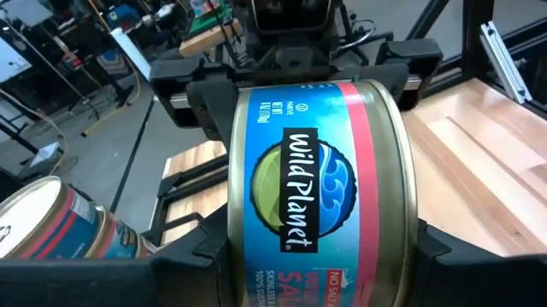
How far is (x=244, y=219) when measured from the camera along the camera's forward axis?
7.5 cm

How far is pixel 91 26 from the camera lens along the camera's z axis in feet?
10.68

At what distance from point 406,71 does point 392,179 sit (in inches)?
4.19

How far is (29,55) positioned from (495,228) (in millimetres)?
4952

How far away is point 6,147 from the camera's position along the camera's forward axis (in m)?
3.55

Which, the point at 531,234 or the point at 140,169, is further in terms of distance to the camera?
the point at 140,169

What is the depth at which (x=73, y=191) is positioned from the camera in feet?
0.72

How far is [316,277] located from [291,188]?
25 millimetres

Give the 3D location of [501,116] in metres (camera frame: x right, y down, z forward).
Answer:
(0.382, -0.068, 0.464)

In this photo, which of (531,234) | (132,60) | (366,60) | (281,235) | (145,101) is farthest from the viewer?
(145,101)

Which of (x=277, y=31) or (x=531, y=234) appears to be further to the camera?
(x=531, y=234)

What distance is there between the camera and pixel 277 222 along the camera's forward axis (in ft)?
0.24

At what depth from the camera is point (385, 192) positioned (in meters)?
0.07

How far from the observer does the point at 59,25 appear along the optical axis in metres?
3.40

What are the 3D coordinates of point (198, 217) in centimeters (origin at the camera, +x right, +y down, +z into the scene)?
(-16.4, 12.9, 58.6)

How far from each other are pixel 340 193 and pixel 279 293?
1.33 inches

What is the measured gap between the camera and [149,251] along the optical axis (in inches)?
10.20

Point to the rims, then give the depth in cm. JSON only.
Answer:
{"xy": [238, 196], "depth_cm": 7.6}
